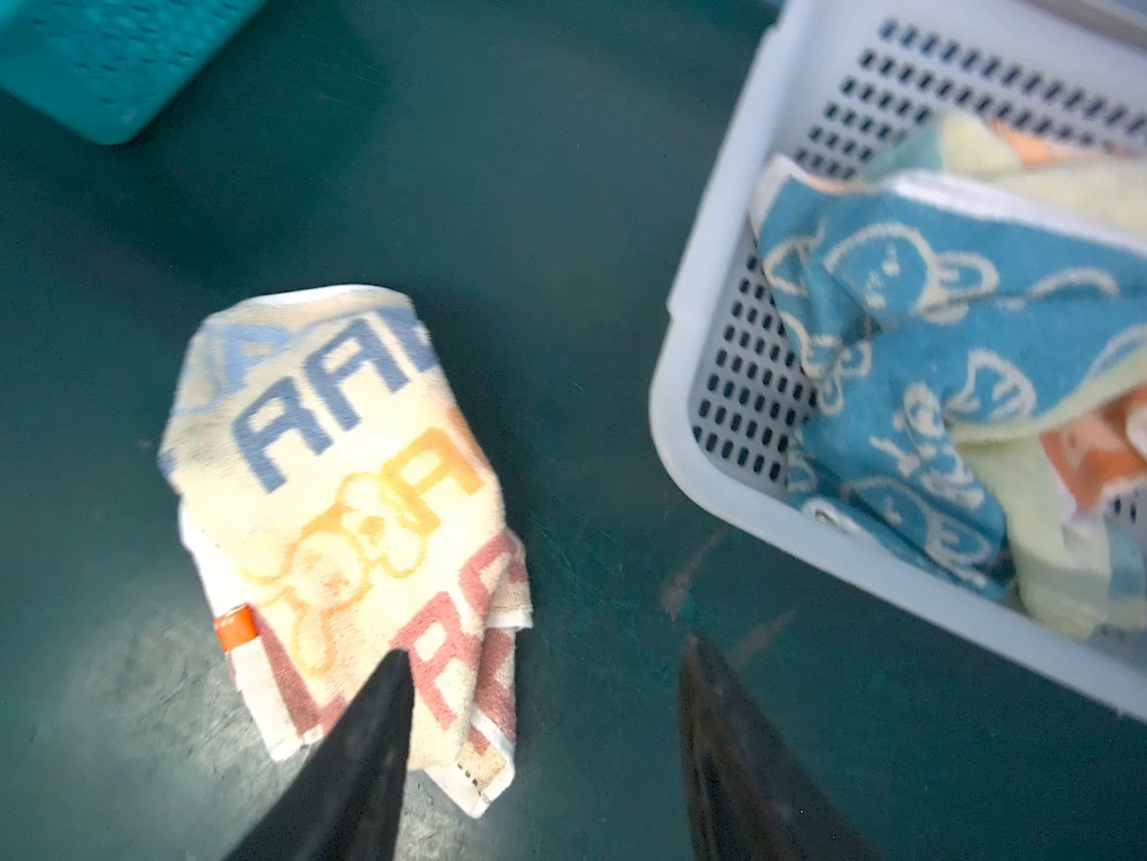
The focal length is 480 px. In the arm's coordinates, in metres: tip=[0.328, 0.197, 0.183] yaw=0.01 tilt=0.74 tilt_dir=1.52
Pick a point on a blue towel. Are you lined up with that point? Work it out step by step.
Blue towel: at (914, 320)
Where the gripper would land, going straight down: (505, 597)
Offset right in the image ≈ 0.187 m
Offset up in the image ≈ 0.114 m
Image right, in the arm's axes = (cos(yaw), sin(yaw)) = (cos(0.01), sin(0.01)) = (1.000, 0.010)
Image up, in the arm's axes = (-sin(yaw), cos(yaw)) = (-0.010, 1.000)
Move = offset right · image right + offset up · image up = 0.187 · (1.000, 0.010) + 0.114 · (-0.010, 1.000) = (0.186, 0.116) m
Target = tip + move = (0.328, 0.197) + (0.186, 0.116) = (0.514, 0.313) m
Length of the move = √(0.186² + 0.116²) = 0.219 m
Lined up (within 0.02 m)? 0.219 ≥ 0.02, so no
